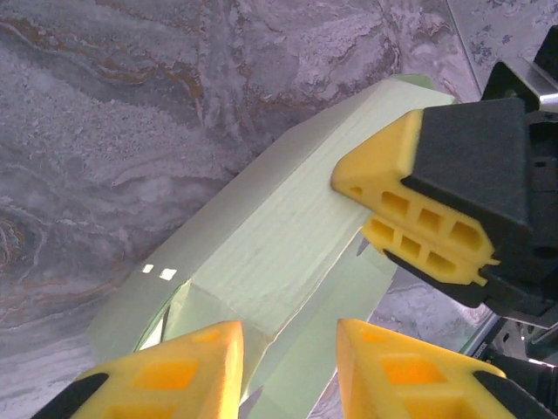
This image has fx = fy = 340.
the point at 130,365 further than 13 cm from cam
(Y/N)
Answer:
N
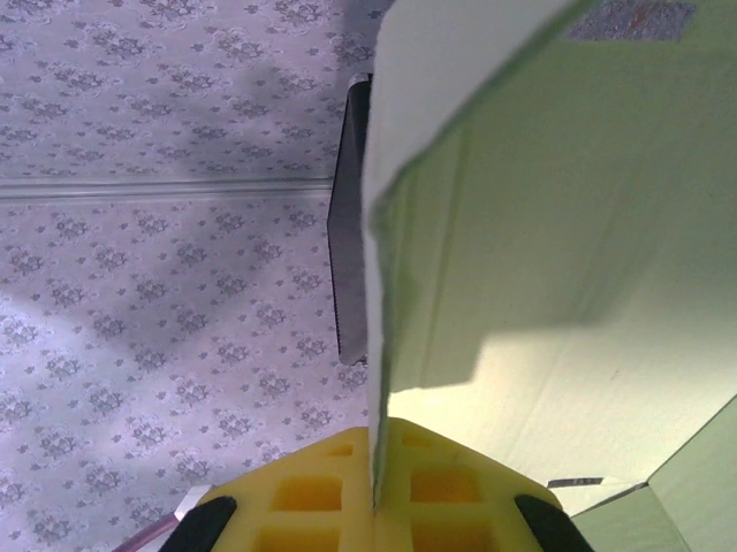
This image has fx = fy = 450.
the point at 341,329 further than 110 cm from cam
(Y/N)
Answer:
N
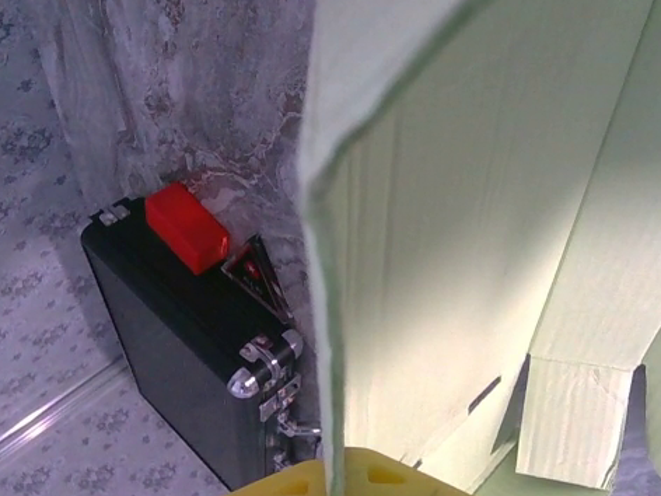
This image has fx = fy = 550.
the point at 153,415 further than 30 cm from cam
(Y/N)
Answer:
Y
